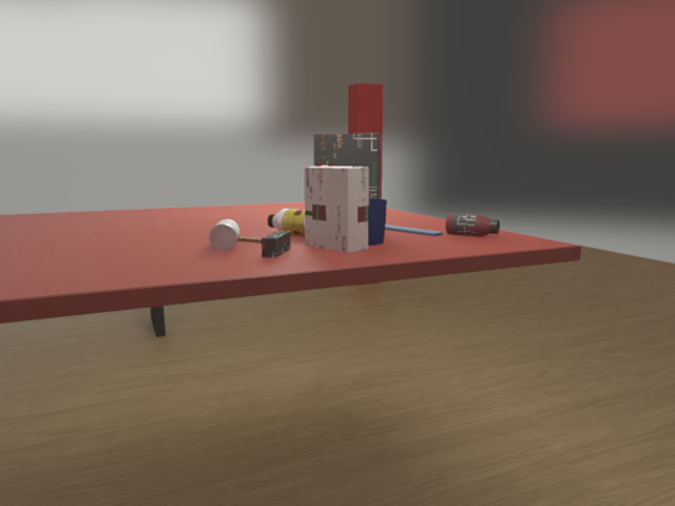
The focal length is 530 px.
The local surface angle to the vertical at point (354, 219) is 0 degrees.
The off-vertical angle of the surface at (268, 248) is 0 degrees.
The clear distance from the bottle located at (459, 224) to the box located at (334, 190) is 9.6 inches.
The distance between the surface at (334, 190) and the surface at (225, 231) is 8.4 inches.
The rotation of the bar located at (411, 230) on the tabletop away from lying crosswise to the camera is 48 degrees.
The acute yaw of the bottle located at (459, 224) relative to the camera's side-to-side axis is 32 degrees.
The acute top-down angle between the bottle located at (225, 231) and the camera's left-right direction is 85 degrees.
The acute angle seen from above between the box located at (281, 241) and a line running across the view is 79 degrees.
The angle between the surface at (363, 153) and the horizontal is 90 degrees.
